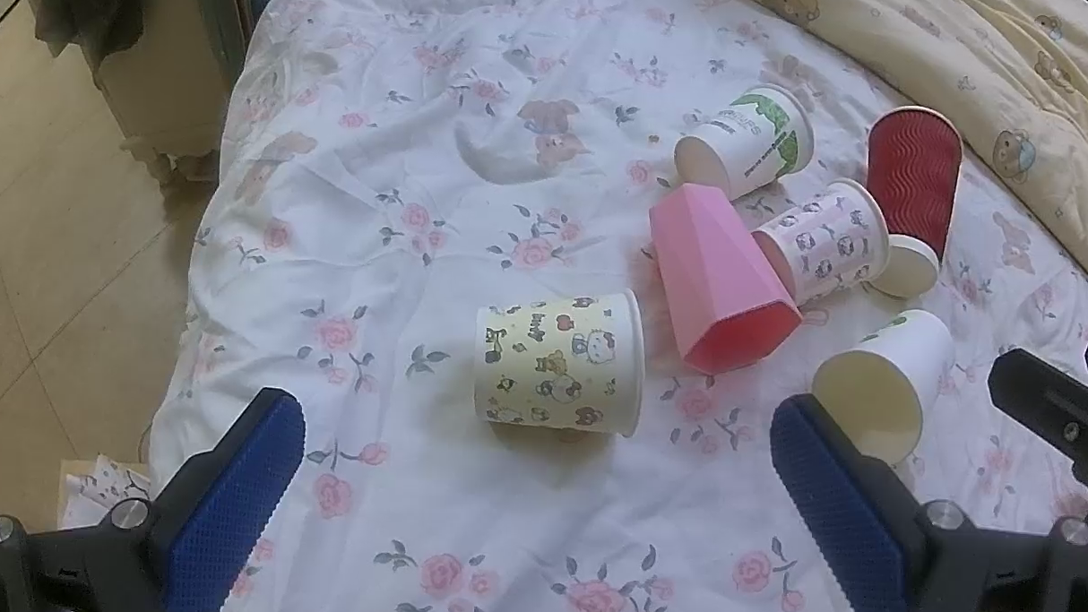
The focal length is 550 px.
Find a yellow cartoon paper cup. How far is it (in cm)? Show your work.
Position in the image: (555, 365)
Edge pixels: (474, 362), (644, 362)
Size in the image = 644 - 474 = 170 px
Actual size ≈ 7.1 cm
Depth = focal length * actual size / size in the image = 550 * 7.1 / 170 = 23.0 cm
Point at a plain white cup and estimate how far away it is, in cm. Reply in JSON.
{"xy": [878, 389], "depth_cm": 23.4}
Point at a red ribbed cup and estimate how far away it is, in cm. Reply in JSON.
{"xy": [913, 154], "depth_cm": 33.5}
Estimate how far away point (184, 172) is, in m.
0.918
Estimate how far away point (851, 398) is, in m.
0.250
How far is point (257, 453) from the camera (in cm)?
8.6
